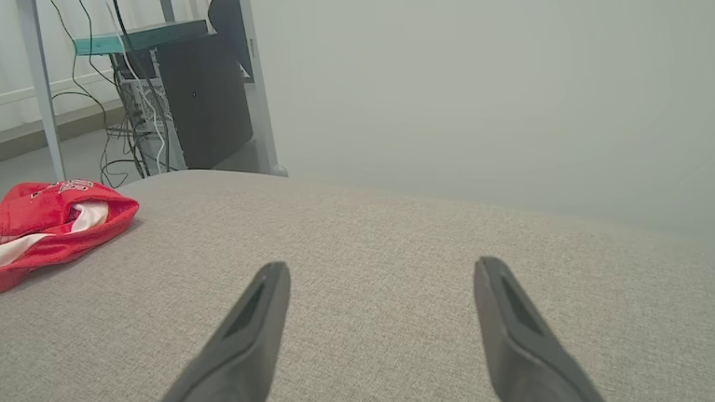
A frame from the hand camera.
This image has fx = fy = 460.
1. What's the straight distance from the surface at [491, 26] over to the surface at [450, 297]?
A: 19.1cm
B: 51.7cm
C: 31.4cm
B
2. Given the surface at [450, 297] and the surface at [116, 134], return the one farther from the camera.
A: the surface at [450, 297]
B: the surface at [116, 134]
B
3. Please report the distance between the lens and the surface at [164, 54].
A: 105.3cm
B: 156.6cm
B
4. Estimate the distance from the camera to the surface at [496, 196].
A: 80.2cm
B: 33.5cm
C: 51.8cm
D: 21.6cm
A
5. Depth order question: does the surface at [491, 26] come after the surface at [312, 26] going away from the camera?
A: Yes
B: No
B
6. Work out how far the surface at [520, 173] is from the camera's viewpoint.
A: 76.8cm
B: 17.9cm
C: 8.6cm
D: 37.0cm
A
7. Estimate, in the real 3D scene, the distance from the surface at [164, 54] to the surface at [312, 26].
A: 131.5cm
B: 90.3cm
B
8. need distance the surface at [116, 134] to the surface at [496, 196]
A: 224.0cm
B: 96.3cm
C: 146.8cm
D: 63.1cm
A
